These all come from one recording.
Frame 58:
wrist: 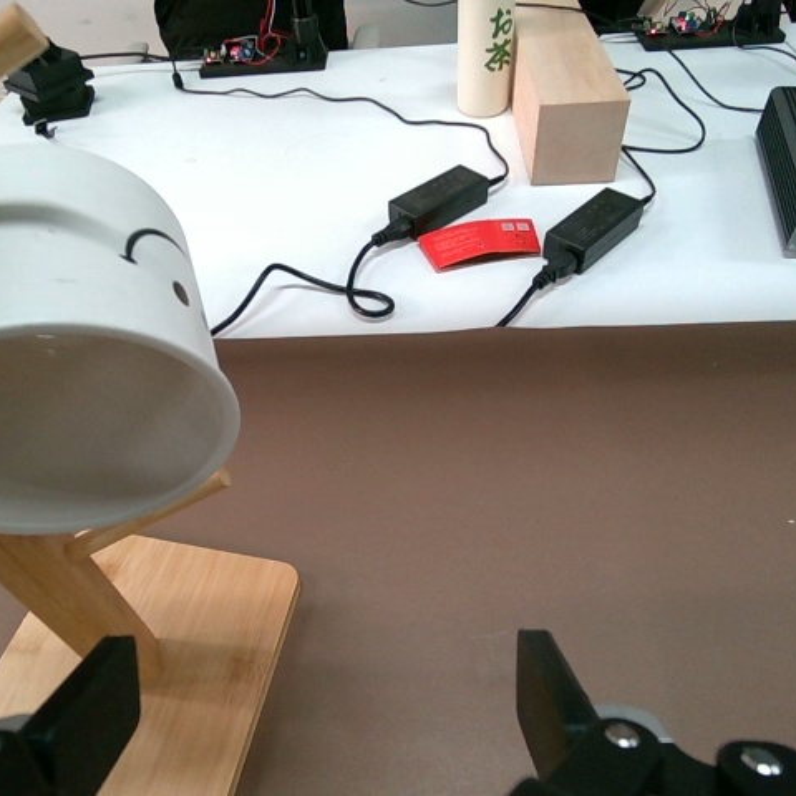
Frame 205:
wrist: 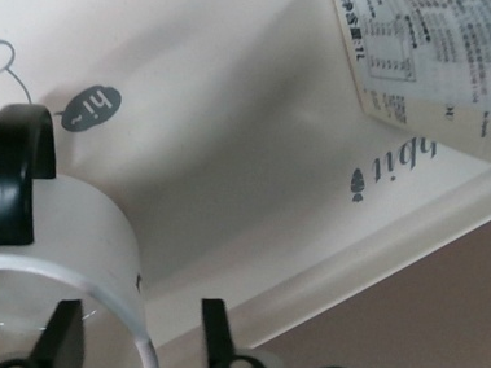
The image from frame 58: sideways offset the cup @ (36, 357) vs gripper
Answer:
3.5 inches to the left
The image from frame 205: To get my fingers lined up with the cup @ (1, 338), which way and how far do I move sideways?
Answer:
2.5 inches to the left
